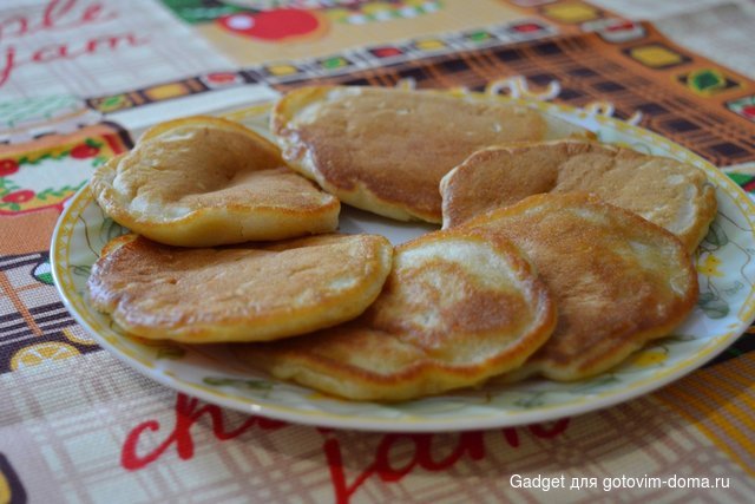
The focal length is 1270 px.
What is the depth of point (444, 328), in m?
0.38
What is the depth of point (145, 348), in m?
0.40
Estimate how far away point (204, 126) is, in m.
0.49
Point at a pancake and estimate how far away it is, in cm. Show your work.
Pixel: (395, 141)
Edge pixels: (282, 145), (589, 133)
Span in pixels = √((589 - 282)² + (145 - 133)²) = 307 px
Real span ≈ 12.1 cm
Depth = focal length · real span / span in pixels = 1270 · 12.1 / 307 = 50.1 cm
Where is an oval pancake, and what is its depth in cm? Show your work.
Pixel: (425, 325)
Edge pixels: (276, 377), (543, 285)
Span in pixels = √((543 - 276)² + (377 - 285)²) = 282 px
Real span ≈ 8.5 cm
Depth = focal length · real span / span in pixels = 1270 · 8.5 / 282 = 38.3 cm
